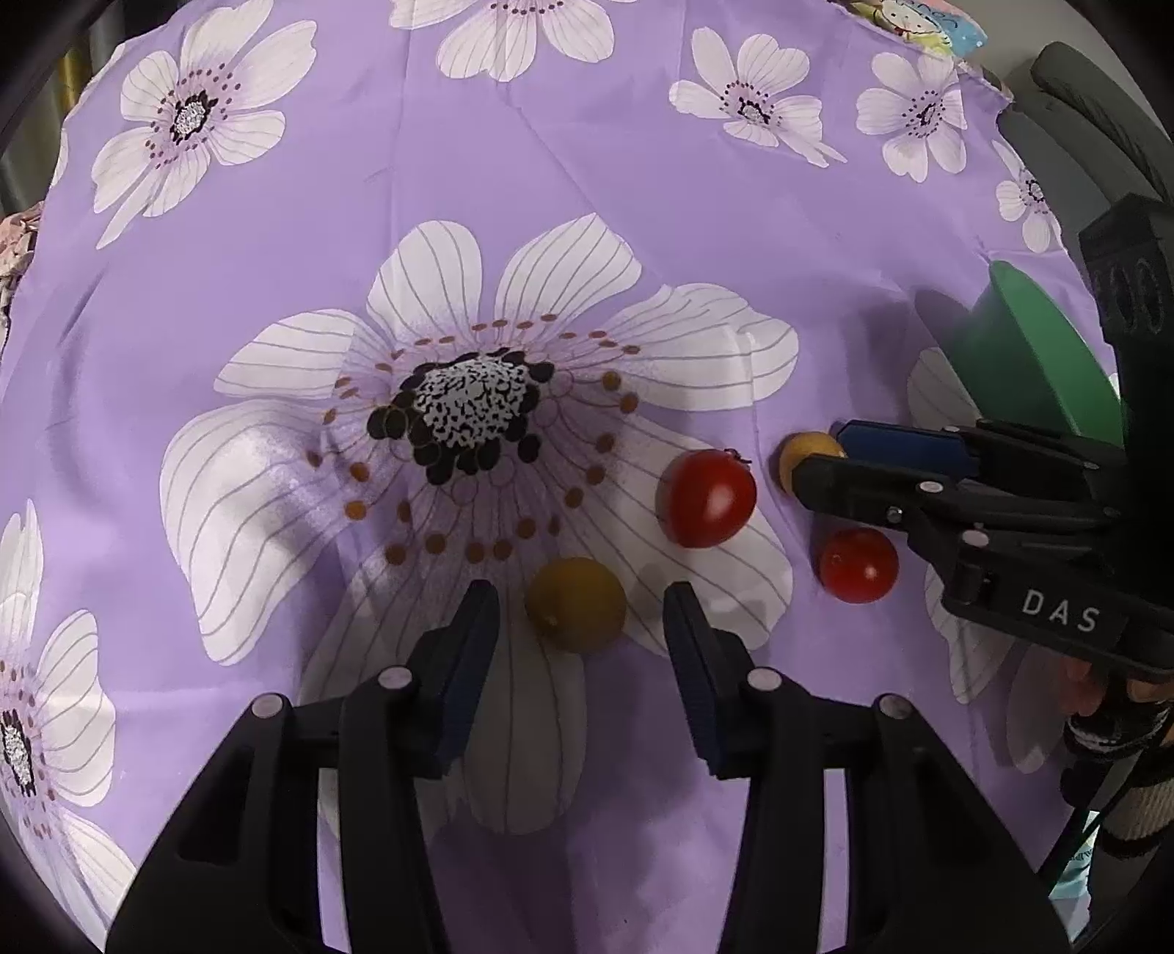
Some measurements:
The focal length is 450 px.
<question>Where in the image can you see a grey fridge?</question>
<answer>I can't find the grey fridge in this picture.</answer>
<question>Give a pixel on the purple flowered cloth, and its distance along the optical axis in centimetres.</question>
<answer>(588, 184), 22.4 cm</answer>
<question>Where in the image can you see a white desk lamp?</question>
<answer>I don't see a white desk lamp.</answer>
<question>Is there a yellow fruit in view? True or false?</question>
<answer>True</answer>
